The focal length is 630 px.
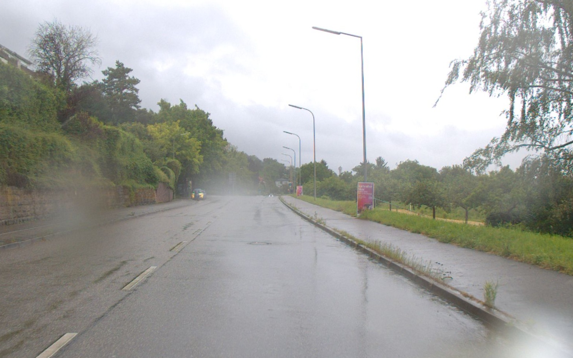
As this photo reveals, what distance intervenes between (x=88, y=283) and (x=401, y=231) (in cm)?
1276

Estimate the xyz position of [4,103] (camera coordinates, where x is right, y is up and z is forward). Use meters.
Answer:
(-11.76, 3.01, 26.12)

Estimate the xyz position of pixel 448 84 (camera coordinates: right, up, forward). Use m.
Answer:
(6.07, 3.38, 24.08)

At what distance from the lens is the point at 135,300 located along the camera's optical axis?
882 cm

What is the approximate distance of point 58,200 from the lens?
30.0 metres

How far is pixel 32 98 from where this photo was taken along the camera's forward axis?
3001cm

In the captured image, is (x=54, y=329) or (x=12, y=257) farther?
(x=12, y=257)

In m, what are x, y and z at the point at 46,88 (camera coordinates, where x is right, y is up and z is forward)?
(-11.99, 4.32, 31.35)

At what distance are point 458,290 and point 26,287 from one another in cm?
661

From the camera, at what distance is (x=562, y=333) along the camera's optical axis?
20.8 ft

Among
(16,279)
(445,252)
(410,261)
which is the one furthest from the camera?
(445,252)

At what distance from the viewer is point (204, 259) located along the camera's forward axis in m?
13.9

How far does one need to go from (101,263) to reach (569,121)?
700 inches

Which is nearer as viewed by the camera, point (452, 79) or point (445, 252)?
point (445, 252)

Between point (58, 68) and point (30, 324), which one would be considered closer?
point (30, 324)

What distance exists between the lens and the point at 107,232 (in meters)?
22.7

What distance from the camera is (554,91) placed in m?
23.0

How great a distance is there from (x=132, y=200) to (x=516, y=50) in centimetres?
3157

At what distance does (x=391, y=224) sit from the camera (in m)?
23.9

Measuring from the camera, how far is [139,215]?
34.9 meters

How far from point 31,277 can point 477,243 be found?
964 cm

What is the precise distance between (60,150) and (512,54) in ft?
74.1

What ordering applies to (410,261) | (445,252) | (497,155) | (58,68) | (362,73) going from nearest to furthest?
1. (410,261)
2. (445,252)
3. (497,155)
4. (362,73)
5. (58,68)
